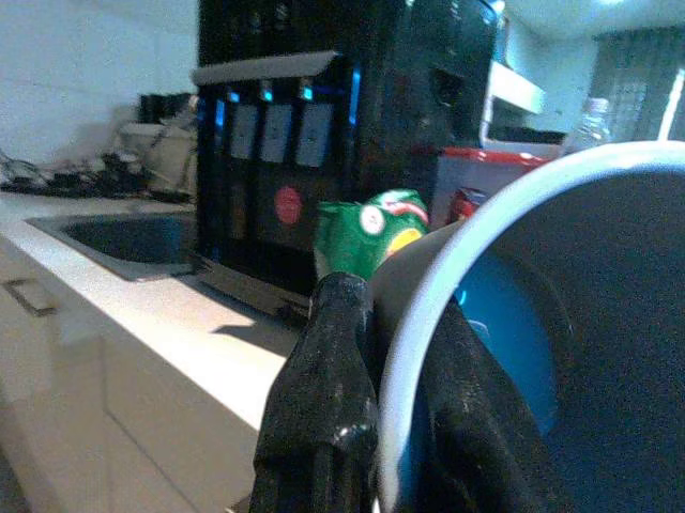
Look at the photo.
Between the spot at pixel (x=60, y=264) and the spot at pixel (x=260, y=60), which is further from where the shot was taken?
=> The spot at pixel (x=60, y=264)
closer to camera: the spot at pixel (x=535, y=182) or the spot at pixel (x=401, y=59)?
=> The spot at pixel (x=535, y=182)
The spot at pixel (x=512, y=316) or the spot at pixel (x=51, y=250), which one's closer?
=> The spot at pixel (x=512, y=316)
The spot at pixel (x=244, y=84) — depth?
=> 522 millimeters
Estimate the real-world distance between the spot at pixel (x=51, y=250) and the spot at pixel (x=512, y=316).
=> 755 millimeters
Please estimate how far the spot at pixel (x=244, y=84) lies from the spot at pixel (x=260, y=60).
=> 70 millimeters
